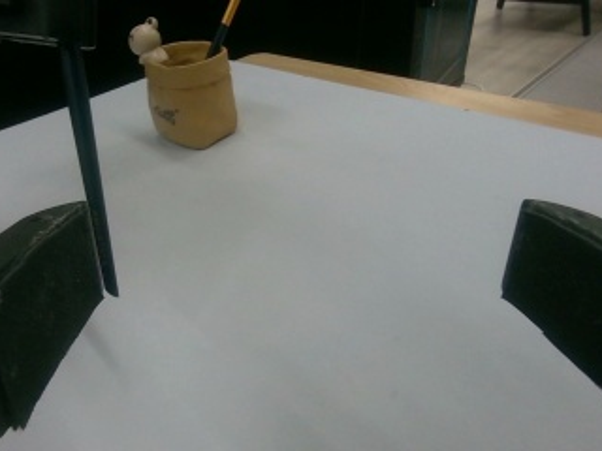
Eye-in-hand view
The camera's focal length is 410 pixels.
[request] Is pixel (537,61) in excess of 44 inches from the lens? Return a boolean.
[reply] True
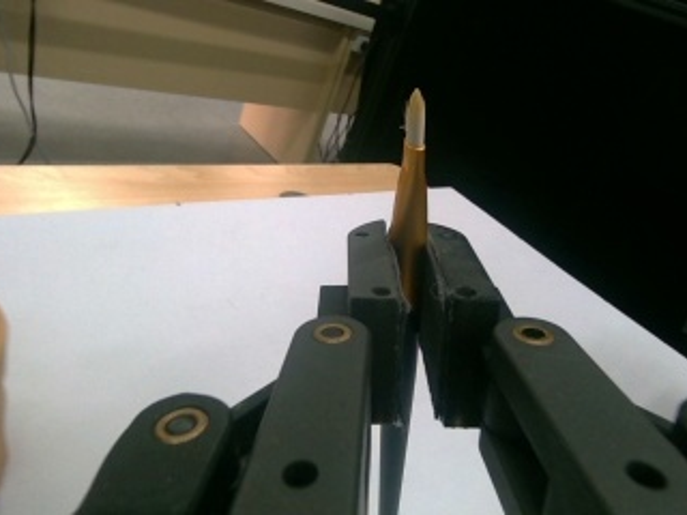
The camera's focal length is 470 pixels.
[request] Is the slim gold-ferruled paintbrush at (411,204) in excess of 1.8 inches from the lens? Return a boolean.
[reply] True
